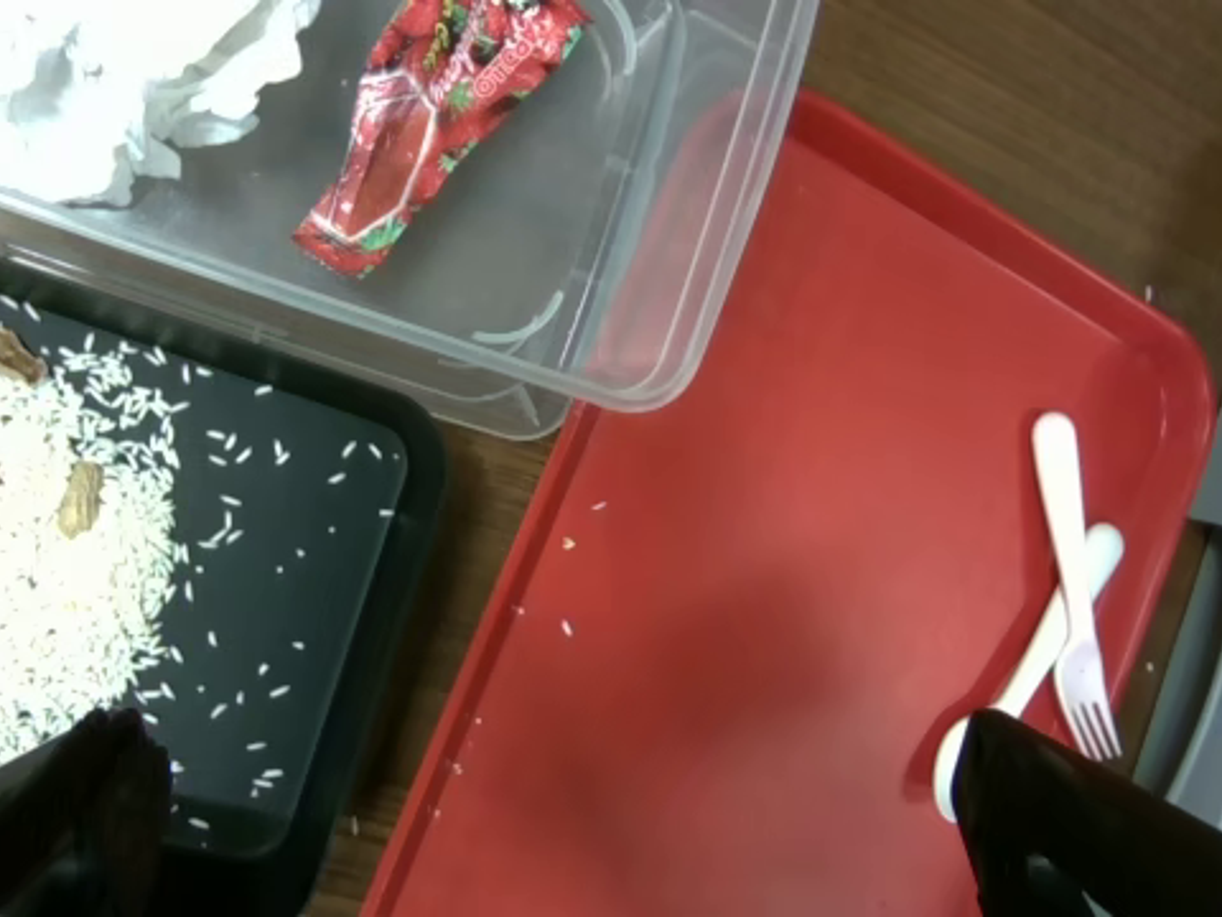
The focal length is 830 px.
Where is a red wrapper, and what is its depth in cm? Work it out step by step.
Location: (467, 52)
Edge pixels: (370, 62), (468, 151)
Span in pixels = sqrt((468 - 370)^2 + (151 - 62)^2) = 132 px
True span ≈ 4.3 cm
Depth = focal length * true span / span in pixels = 830 * 4.3 / 132 = 27.0 cm
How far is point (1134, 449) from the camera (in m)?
0.397
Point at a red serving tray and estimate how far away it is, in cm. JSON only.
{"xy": [777, 582], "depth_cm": 34.7}
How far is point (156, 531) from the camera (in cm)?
28.2
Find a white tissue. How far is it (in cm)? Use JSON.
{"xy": [36, 92], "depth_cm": 25.1}
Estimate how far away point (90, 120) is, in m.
0.254
